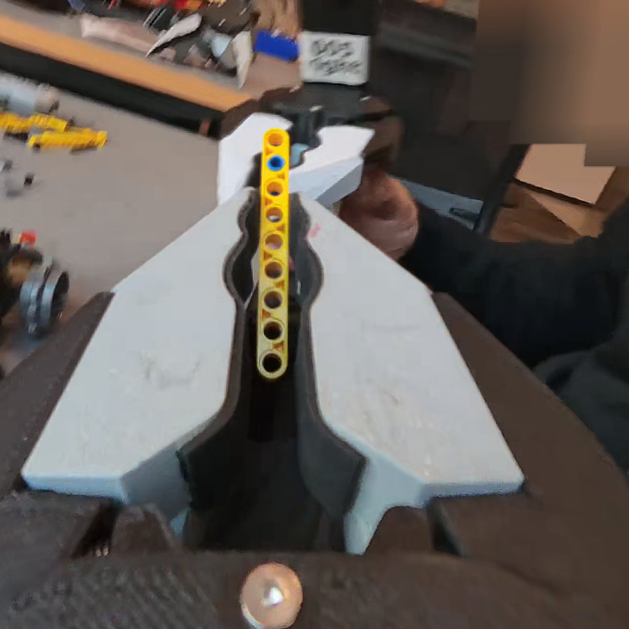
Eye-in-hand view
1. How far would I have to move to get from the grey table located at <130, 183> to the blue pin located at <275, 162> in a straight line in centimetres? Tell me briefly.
approx 38.9 cm
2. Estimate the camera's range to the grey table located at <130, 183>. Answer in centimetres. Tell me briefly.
47.3 cm from the camera.
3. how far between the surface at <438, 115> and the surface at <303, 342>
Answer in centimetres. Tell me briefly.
About 118.5 cm apart.
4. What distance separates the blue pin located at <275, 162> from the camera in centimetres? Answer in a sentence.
Its depth is about 13.6 cm.
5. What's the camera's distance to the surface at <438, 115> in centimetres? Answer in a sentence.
The depth is 113.7 cm.
